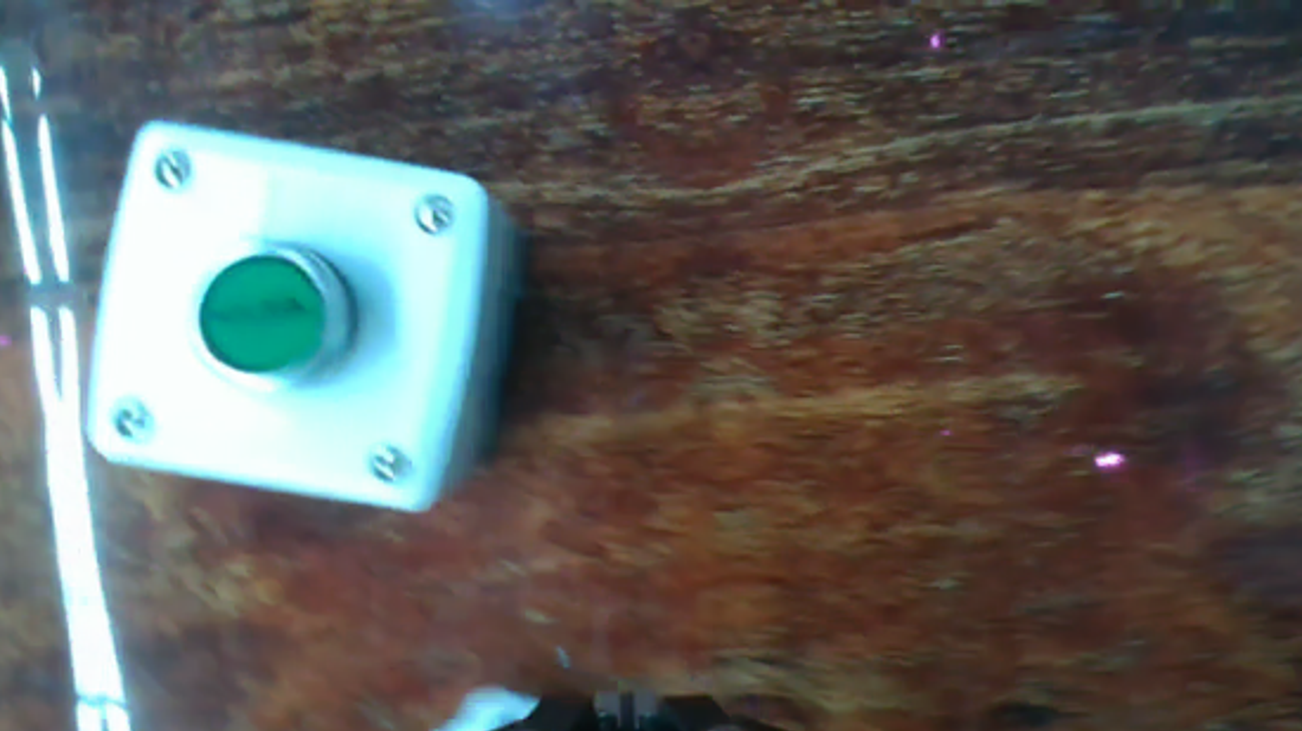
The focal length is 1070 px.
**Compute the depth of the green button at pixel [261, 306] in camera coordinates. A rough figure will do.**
It's 8 in away.

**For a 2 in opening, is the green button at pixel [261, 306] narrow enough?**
Yes

